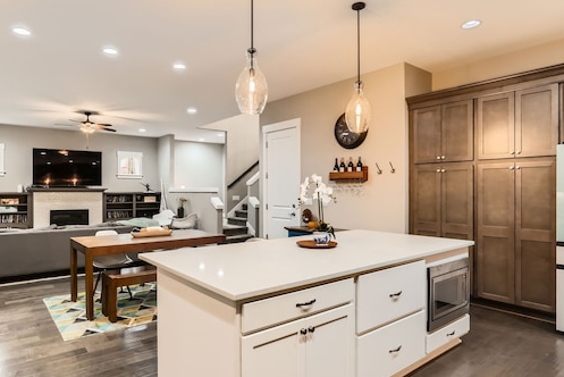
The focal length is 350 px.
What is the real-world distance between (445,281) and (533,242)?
1582 millimetres

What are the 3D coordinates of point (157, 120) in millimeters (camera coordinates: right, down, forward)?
(-2793, -1497, 7698)

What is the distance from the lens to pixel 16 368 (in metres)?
2.36

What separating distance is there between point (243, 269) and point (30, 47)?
11.7 feet

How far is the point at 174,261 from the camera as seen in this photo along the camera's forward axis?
6.53 ft

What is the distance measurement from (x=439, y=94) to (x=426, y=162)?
0.79 metres

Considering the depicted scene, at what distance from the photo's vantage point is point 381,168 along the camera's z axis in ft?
15.2

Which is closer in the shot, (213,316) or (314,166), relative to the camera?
(213,316)

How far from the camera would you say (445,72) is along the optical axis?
4824 mm

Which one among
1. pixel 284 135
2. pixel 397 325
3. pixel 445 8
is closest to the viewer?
pixel 397 325

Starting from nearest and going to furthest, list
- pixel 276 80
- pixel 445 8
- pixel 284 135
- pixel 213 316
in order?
pixel 213 316, pixel 445 8, pixel 276 80, pixel 284 135

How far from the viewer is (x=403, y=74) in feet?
14.6

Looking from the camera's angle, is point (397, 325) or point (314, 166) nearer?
point (397, 325)

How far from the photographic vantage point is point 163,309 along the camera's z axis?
203 cm

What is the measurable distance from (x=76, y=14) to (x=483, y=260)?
15.4 feet

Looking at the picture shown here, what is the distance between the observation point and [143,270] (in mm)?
3706

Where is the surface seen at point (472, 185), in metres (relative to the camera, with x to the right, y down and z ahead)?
(2.07, -0.02, 4.10)

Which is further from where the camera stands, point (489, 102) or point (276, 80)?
point (276, 80)

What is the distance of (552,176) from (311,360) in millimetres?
3188

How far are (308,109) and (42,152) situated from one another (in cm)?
694

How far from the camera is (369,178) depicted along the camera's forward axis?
4.76 metres

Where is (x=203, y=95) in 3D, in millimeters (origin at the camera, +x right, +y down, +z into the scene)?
(-1298, -1510, 5747)

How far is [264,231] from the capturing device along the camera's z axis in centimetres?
605
